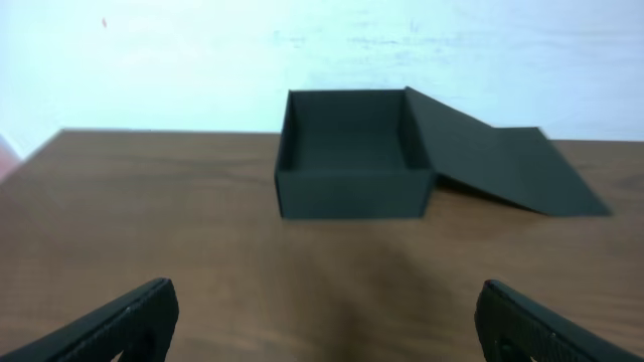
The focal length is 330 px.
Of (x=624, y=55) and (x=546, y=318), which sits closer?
(x=546, y=318)

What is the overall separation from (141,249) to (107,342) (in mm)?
364

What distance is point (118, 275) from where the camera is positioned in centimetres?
36.0

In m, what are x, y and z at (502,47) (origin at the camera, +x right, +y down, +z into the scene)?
(0.263, -0.197, 0.477)

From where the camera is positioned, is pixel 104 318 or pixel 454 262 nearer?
pixel 104 318

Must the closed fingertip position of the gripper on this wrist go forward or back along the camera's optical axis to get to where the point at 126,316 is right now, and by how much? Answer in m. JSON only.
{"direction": "back", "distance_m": 0.022}

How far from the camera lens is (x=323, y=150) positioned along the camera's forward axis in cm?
52.2

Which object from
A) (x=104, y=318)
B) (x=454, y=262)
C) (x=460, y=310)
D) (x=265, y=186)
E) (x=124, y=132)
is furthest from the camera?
(x=124, y=132)

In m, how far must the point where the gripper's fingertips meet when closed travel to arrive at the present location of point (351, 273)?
0.274

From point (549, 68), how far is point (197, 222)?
55.6 cm

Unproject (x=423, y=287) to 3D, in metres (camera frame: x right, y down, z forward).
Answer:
(0.105, 0.112, 0.345)

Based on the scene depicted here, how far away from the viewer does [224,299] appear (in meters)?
0.338

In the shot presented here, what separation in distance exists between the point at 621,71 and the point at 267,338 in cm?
61.6

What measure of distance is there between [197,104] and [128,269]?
0.315 m

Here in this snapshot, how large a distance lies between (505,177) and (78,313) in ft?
1.741

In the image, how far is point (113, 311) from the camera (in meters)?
0.071

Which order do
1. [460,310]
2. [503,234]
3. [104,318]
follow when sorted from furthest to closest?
[503,234], [460,310], [104,318]

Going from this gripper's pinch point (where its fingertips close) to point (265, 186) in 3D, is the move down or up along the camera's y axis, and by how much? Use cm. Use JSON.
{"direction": "up", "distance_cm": 2.6}

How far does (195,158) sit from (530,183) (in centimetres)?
49.9

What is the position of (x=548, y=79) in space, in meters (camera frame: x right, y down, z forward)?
(0.349, -0.158, 0.503)

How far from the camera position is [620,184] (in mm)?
457

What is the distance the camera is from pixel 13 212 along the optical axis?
0.431 meters

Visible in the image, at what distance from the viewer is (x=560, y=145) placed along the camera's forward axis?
0.528m

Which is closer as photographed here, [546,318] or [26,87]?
[546,318]

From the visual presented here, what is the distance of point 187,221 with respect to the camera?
16.40 inches

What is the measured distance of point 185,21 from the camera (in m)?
0.484

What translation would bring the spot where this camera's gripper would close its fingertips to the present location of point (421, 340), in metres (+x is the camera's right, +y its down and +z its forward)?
(0.092, 0.115, 0.209)
